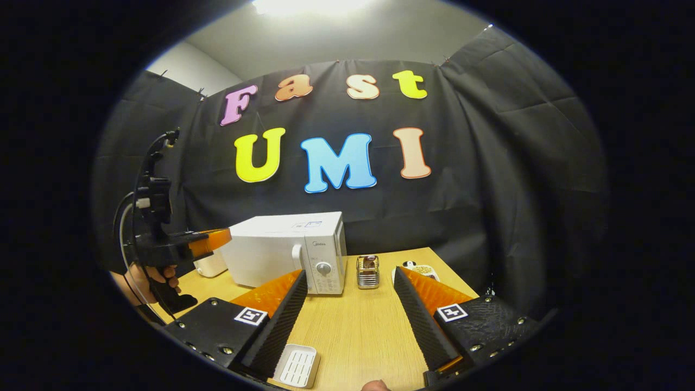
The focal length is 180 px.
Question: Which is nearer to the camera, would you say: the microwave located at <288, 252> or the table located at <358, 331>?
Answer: The table

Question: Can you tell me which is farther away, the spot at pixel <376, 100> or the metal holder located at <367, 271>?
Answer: The spot at pixel <376, 100>

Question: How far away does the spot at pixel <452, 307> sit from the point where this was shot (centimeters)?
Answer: 6.4 cm

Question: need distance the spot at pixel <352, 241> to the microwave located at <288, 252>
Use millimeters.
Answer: 420 mm

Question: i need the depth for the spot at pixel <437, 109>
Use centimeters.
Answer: 80.1 cm

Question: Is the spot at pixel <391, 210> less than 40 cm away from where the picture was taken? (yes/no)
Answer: No

